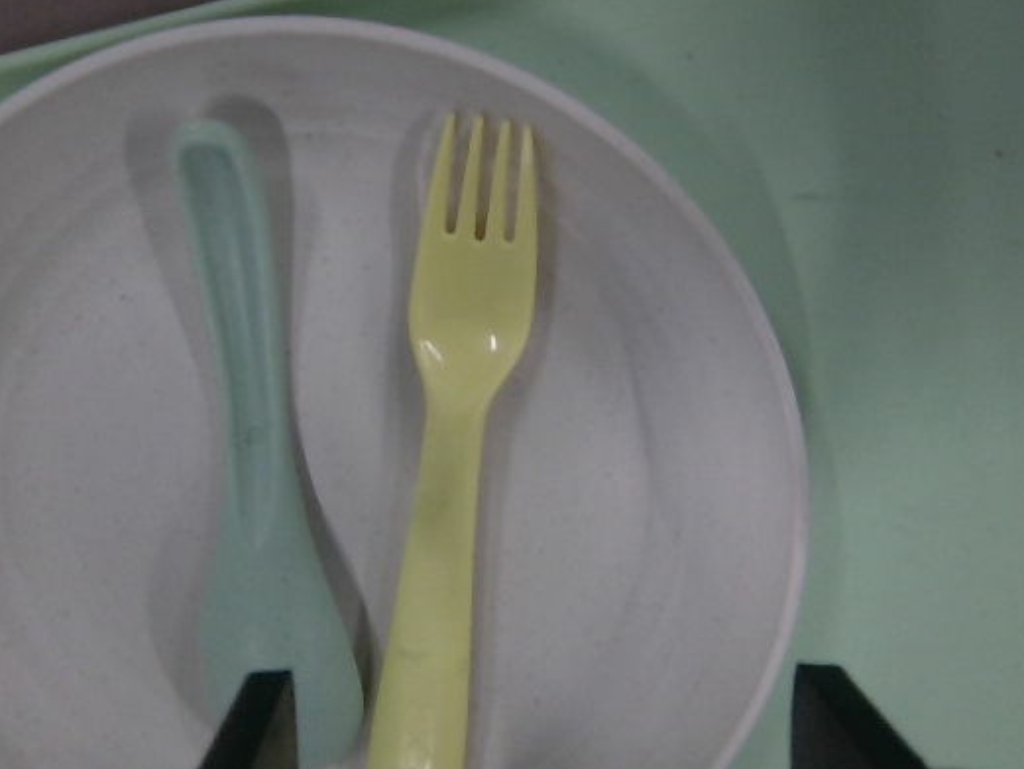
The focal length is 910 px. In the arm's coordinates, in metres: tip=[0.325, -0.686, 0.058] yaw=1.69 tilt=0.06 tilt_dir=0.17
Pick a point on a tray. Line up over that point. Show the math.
Tray: at (863, 79)
Where the gripper would land: (525, 594)
Gap right in the picture ≈ 0.071 m
Gap up in the picture ≈ 0.110 m
Picture right, in the arm's axes = (cos(yaw), sin(yaw)) = (cos(1.69), sin(1.69)) = (-0.119, 0.993)
Picture up, in the arm's axes = (-sin(yaw), cos(yaw)) = (-0.993, -0.119)
Move = gap right × picture right + gap up × picture up = 0.071 × (-0.119, 0.993) + 0.110 × (-0.993, -0.119) = (-0.118, 0.057) m
New position = tip + move = (0.325, -0.686) + (-0.118, 0.057) = (0.207, -0.629) m
Length of the move = √((-0.118)² + 0.057²) = 0.131 m
Lined up before moving (within 0.02 m)? 0.131 ≥ 0.02, so no
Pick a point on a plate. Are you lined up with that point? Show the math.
Plate: at (32, 463)
Where the gripper would land: (525, 594)
Gap right in the picture ≈ -0.107 m
Gap up in the picture ≈ 0.035 m
Picture right, in the arm's axes = (cos(yaw), sin(yaw)) = (cos(1.69), sin(1.69)) = (-0.119, 0.993)
Picture up, in the arm's axes = (-sin(yaw), cos(yaw)) = (-0.993, -0.119)
Move = gap right × picture right + gap up × picture up = -0.107 × (-0.119, 0.993) + 0.035 × (-0.993, -0.119) = (-0.022, -0.110) m
New position = tip + move = (0.325, -0.686) + (-0.022, -0.110) = (0.303, -0.796) m
Length of the move = √((-0.022)² + (-0.110)²) = 0.112 m
Lined up (within 0.02 m)? 0.112 ≥ 0.02, so no
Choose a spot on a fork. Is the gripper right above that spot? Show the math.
Fork: at (470, 319)
Where the gripper would land: (525, 594)
Gap right in the picture ≈ -0.011 m
Gap up in the picture ≈ 0.064 m
Picture right, in the arm's axes = (cos(yaw), sin(yaw)) = (cos(1.69), sin(1.69)) = (-0.119, 0.993)
Picture up, in the arm's axes = (-sin(yaw), cos(yaw)) = (-0.993, -0.119)
Move = gap right × picture right + gap up × picture up = -0.011 × (-0.119, 0.993) + 0.064 × (-0.993, -0.119) = (-0.062, -0.019) m
New position = tip + move = (0.325, -0.686) + (-0.062, -0.019) = (0.263, -0.705) m
Length of the move = √((-0.062)² + (-0.019)²) = 0.065 m
Lined up (within 0.02 m)? 0.065 ≥ 0.02, so no
